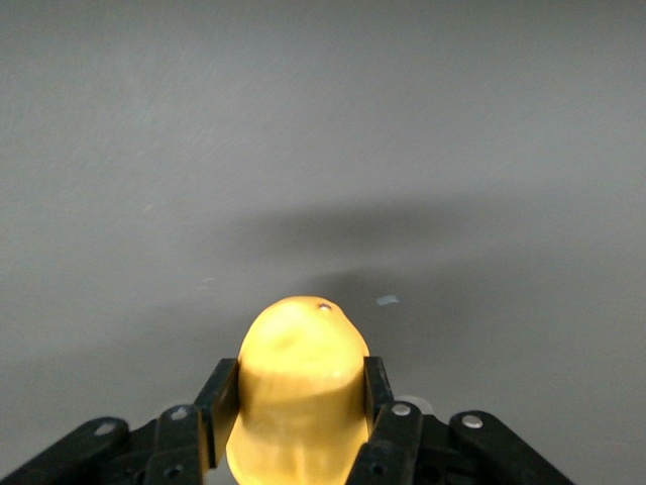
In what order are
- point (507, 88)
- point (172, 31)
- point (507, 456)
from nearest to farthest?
point (507, 456)
point (172, 31)
point (507, 88)

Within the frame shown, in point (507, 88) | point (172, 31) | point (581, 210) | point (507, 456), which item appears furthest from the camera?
point (581, 210)

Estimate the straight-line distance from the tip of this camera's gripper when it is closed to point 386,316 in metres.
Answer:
0.131

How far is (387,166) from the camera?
10.32 inches

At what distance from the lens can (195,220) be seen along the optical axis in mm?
254

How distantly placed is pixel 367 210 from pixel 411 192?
32mm

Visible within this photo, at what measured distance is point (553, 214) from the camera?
0.283 m

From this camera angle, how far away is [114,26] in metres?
0.227

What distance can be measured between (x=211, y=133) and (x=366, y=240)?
123mm

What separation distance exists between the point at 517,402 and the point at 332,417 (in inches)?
8.89

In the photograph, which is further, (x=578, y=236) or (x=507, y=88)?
(x=578, y=236)

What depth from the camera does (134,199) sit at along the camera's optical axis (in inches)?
9.73

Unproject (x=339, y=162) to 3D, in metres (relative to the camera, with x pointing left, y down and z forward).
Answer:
(-0.009, -0.056, 0.258)

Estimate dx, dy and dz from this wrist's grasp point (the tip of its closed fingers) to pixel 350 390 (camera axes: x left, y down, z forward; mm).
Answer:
(-20, -5, -8)

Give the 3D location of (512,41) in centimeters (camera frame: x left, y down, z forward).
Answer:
(-12.3, -13.5, 25.6)

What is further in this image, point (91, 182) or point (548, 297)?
point (548, 297)

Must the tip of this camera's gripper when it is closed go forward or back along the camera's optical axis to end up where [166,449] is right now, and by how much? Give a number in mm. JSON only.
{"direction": "back", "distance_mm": 70}

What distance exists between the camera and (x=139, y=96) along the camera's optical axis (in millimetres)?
236

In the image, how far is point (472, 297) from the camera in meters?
0.289

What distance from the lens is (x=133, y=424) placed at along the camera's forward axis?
0.907ft

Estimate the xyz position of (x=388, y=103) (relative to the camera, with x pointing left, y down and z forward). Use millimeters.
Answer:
(-40, -93, 254)

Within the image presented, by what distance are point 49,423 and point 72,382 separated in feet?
0.115

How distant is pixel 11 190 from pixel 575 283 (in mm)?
393

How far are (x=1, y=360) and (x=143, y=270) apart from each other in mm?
112

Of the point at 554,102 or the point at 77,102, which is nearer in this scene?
the point at 77,102

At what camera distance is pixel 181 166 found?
0.809 feet

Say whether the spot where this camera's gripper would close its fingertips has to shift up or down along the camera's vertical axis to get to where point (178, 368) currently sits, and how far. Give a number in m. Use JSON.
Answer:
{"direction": "down", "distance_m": 0.023}
